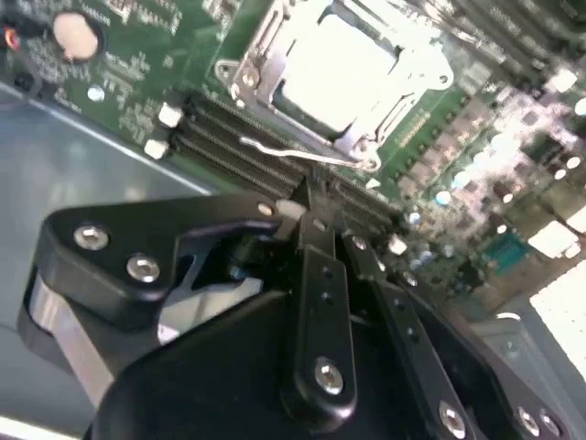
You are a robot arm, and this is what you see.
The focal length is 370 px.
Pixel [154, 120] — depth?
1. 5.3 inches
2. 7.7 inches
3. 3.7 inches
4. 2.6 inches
2
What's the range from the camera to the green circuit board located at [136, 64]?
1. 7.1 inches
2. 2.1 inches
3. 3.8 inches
1
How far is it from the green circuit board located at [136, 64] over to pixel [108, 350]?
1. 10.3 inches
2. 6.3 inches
2
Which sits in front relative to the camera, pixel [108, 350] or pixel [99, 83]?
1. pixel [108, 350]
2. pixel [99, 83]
1
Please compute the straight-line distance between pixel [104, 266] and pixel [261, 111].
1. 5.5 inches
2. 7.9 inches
1
